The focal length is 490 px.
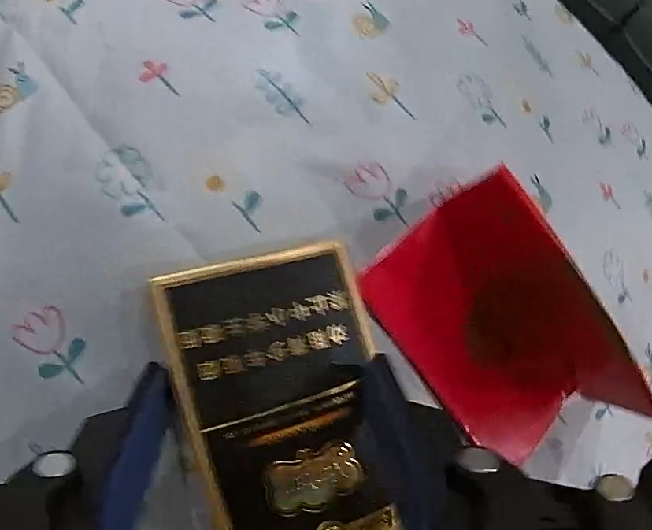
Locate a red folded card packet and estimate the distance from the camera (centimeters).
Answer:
(490,316), 15.8 centimeters

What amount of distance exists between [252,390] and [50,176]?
0.084 metres

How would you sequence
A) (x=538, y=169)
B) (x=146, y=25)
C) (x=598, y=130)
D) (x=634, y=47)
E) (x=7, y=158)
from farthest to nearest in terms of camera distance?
(x=634, y=47)
(x=598, y=130)
(x=538, y=169)
(x=146, y=25)
(x=7, y=158)

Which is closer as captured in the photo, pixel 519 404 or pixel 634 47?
pixel 519 404

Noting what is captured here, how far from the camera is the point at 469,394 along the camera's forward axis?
5.90 inches

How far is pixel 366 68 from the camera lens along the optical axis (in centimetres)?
16.8

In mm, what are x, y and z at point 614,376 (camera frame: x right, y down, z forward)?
(89, 34, 127)

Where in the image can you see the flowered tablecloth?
(26,48)

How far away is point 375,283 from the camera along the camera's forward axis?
0.148m

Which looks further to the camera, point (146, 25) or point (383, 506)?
point (146, 25)

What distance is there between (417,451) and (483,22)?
19.3 cm

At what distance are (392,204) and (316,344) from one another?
5.6cm

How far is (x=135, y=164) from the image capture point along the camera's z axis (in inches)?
5.21

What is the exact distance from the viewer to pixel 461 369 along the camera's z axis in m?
0.151

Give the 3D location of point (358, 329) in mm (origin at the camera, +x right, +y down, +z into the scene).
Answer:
(9, 18, 132)

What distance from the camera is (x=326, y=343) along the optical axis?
0.419 feet

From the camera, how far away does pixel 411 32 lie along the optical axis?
0.180 metres

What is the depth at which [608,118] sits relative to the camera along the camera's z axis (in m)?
0.212

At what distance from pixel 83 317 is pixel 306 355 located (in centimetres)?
6.1
